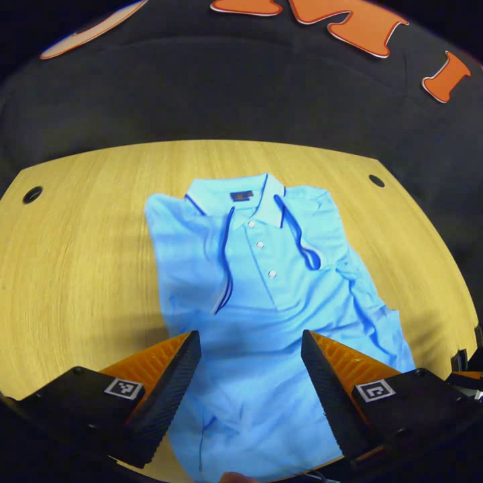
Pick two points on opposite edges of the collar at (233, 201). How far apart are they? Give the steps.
True size: about 13.8 cm
Edge pixels: (193, 203), (276, 199)
Apparent size = sqrt((276 - 193)^2 + (203 - 199)^2) = 83 px
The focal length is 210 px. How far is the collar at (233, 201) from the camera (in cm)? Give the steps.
Distance from the camera = focal length * true size / apparent size = 210 * 13.8 / 83 = 34.9 cm
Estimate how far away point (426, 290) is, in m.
0.322
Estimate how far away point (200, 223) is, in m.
0.301
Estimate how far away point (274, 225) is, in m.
0.331
